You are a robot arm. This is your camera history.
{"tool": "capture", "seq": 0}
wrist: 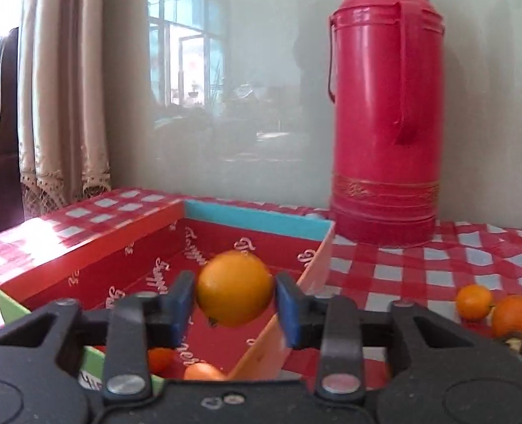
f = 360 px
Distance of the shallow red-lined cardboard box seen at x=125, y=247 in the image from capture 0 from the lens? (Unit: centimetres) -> Roughly 31.4 centimetres
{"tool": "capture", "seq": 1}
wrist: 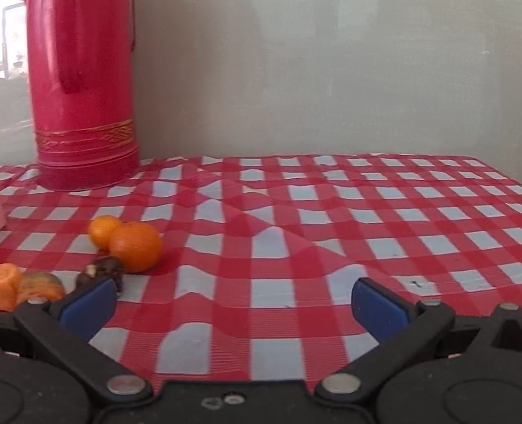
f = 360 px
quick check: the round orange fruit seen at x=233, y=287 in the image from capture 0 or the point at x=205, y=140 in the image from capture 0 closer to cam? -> The round orange fruit seen at x=233, y=287 in the image from capture 0
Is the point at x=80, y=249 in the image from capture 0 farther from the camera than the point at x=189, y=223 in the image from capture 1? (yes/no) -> No
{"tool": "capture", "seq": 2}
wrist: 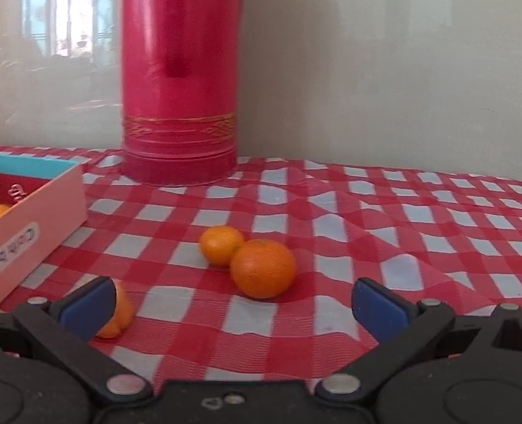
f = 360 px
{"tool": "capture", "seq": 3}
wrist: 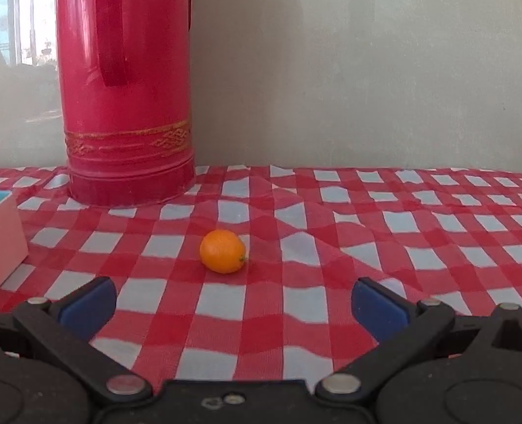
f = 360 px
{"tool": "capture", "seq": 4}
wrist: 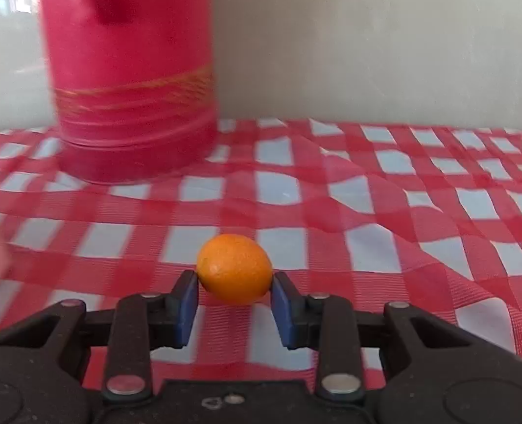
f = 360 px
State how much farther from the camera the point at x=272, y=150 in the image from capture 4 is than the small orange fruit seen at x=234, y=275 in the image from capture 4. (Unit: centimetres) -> Roughly 18.6 centimetres
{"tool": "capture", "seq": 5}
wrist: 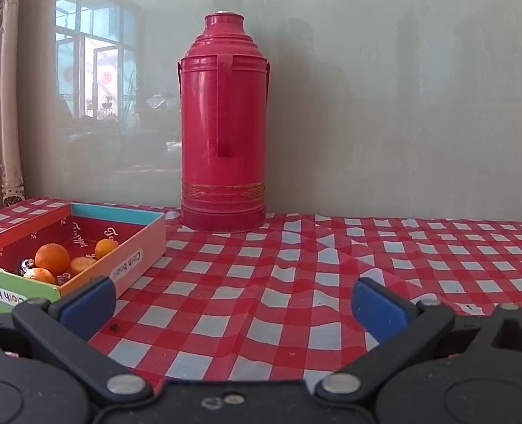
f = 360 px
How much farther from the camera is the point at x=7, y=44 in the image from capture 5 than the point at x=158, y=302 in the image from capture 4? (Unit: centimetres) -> 54.7 centimetres
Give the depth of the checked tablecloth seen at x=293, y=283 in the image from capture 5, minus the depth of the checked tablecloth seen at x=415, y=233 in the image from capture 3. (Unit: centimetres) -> 11.0 centimetres
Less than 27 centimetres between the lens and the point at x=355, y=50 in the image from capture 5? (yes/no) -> No
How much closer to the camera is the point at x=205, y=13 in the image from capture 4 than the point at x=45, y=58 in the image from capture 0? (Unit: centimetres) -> 30.5 centimetres
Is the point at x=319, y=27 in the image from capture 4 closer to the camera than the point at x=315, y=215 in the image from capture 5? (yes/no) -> Yes
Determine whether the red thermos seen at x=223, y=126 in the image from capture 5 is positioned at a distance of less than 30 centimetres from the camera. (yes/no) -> No
